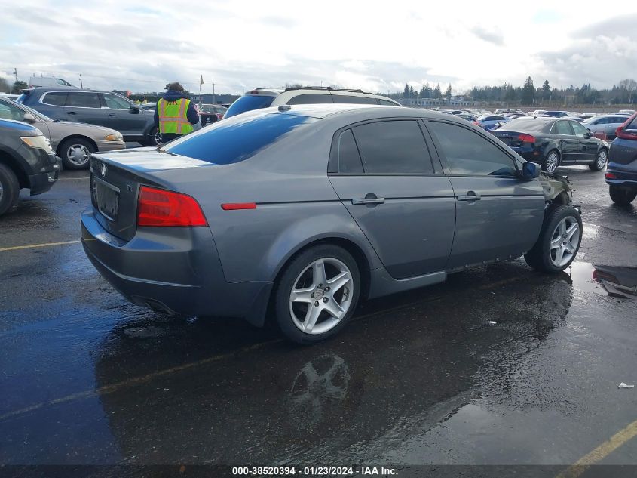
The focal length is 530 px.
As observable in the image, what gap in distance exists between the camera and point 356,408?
9.92 feet

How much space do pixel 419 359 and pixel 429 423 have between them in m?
0.75

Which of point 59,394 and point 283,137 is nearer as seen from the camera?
point 59,394

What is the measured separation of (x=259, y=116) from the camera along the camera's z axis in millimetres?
4273

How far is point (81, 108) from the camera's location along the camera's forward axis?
45.8 ft

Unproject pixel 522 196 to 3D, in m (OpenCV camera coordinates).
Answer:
(1.90, -0.39, 4.93)

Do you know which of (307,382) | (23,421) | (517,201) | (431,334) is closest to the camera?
(23,421)

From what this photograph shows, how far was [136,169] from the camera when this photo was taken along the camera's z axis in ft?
11.1

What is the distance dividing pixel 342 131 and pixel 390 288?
1245 millimetres

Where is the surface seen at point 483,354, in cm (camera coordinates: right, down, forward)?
(117, 81, 373)

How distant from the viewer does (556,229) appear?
5.45 meters

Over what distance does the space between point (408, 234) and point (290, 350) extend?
4.09 feet

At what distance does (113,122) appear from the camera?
573 inches

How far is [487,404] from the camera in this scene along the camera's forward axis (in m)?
3.12

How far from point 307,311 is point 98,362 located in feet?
4.59

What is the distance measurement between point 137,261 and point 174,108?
6.44 m

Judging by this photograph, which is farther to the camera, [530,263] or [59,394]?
[530,263]

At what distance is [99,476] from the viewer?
2414mm

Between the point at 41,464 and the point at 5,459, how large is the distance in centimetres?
18

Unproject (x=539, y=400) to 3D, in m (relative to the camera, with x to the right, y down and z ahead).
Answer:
(1.33, 0.97, 3.18)

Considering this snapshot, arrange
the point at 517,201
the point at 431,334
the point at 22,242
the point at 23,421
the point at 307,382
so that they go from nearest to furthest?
the point at 23,421 < the point at 307,382 < the point at 431,334 < the point at 517,201 < the point at 22,242

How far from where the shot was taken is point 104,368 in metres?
3.34

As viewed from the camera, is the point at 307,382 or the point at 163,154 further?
the point at 163,154
